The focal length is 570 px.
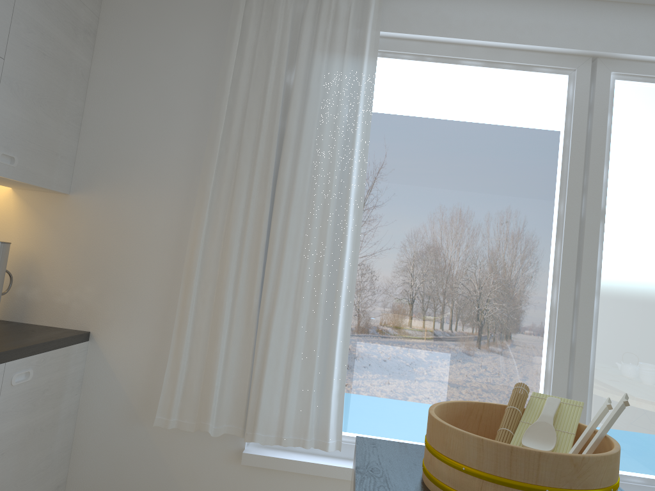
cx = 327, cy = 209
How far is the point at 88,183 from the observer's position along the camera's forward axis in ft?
8.55

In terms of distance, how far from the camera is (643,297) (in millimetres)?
2504

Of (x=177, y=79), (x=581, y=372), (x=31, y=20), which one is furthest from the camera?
(x=177, y=79)

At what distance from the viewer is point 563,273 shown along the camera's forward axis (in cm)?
250

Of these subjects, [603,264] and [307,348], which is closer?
[307,348]

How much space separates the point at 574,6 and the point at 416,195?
1113 millimetres

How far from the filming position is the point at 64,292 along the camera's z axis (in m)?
2.56

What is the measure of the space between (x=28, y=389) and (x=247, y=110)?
141 cm

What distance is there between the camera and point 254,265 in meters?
2.44

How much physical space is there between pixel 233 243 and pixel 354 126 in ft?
2.41

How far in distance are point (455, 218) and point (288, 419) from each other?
114 centimetres

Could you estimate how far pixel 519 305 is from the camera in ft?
8.30

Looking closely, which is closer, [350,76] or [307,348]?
[307,348]

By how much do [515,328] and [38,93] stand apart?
2.25 metres

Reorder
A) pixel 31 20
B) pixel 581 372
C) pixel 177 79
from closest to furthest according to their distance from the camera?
1. pixel 31 20
2. pixel 581 372
3. pixel 177 79

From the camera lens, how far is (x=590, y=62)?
2.60 m

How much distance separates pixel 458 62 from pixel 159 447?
7.19ft

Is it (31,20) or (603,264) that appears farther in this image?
(603,264)

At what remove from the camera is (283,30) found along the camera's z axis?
8.44 feet

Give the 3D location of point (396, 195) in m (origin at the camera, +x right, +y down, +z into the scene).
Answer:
(0.32, -0.06, 2.61)

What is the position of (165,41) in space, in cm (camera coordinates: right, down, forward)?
(-76, -79, 266)

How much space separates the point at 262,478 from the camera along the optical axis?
7.94 ft

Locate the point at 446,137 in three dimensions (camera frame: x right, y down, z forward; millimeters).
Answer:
(554, -335, 2630)
